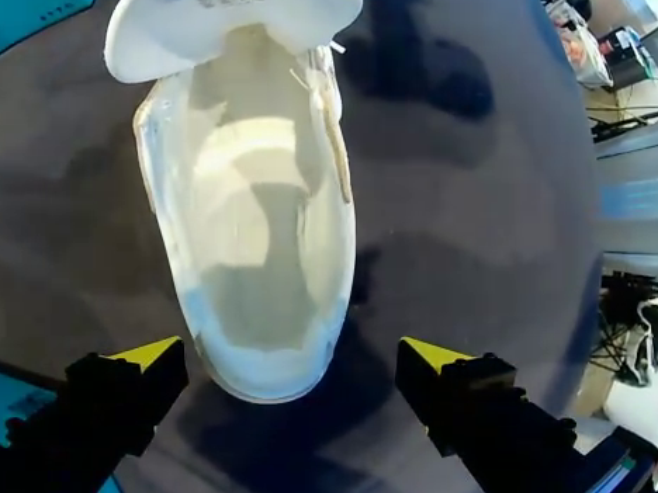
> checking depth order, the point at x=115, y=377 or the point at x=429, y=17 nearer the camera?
The point at x=115, y=377 is closest.
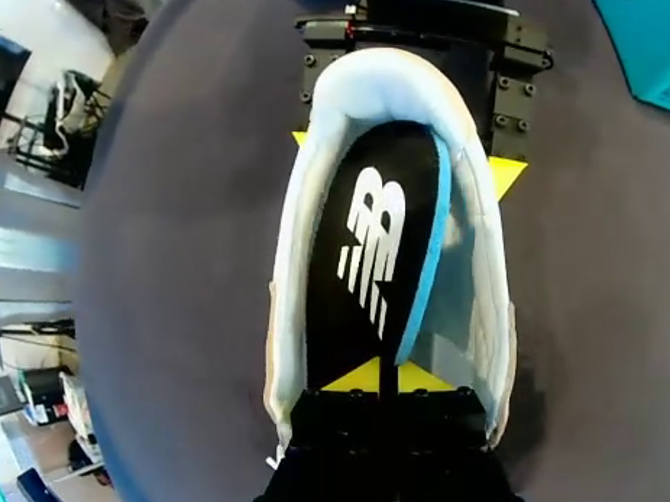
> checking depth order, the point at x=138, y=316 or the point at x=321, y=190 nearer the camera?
The point at x=321, y=190 is closest.
